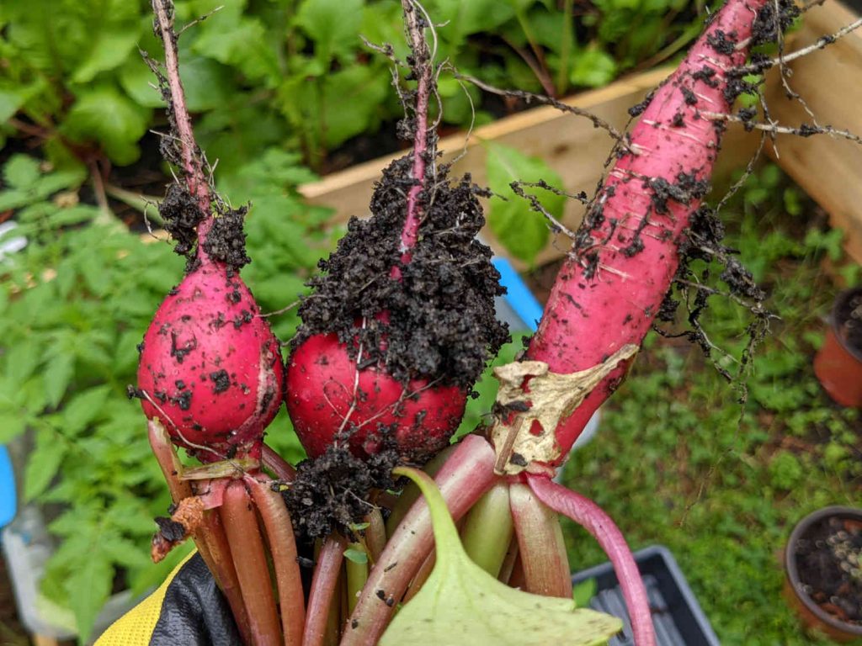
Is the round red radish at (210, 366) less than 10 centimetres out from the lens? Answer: no
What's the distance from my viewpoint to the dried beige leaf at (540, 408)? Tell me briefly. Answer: About 25.8 centimetres from the camera.
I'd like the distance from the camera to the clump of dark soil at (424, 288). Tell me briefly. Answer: About 25.1 centimetres.
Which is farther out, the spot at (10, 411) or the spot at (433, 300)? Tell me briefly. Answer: The spot at (10, 411) sits farther back.
